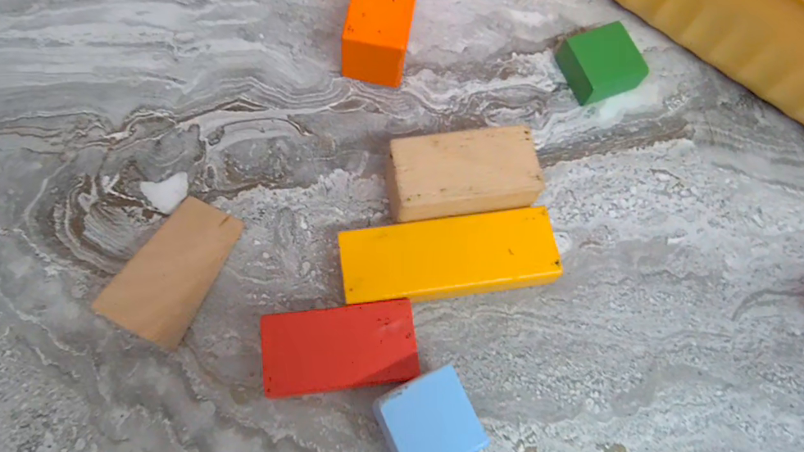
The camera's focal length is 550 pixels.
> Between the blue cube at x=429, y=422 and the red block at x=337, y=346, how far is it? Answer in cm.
4.5 cm
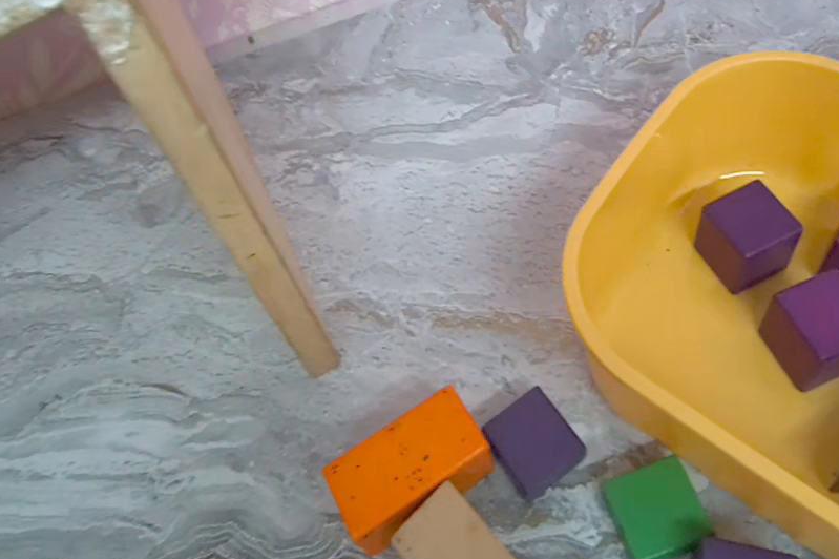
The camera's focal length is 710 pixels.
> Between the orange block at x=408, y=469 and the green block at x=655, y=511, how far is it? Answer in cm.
9.1 cm
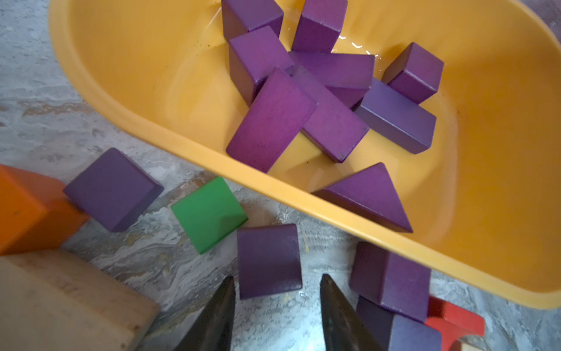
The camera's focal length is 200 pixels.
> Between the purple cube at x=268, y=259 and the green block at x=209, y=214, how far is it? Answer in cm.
3.9 cm
